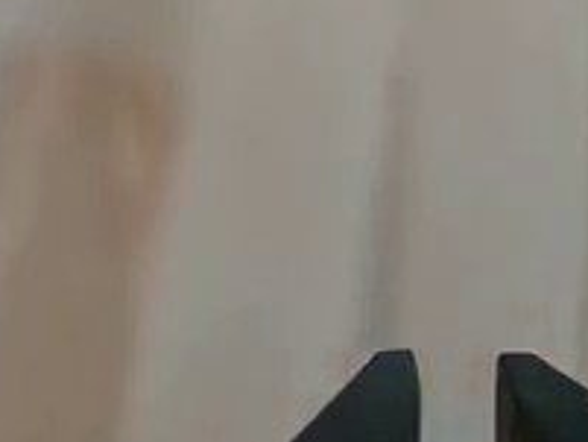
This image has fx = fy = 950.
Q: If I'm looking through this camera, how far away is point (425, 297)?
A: Around 19.8 cm
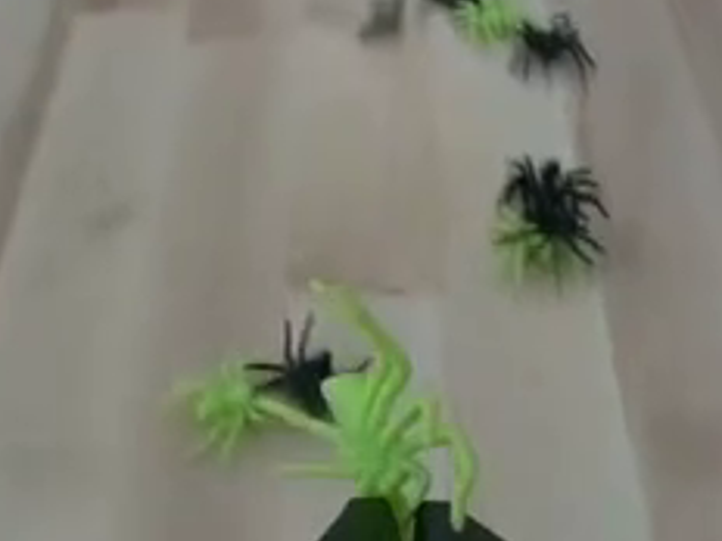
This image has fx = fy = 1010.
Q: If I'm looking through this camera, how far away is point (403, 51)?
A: Around 36.8 cm
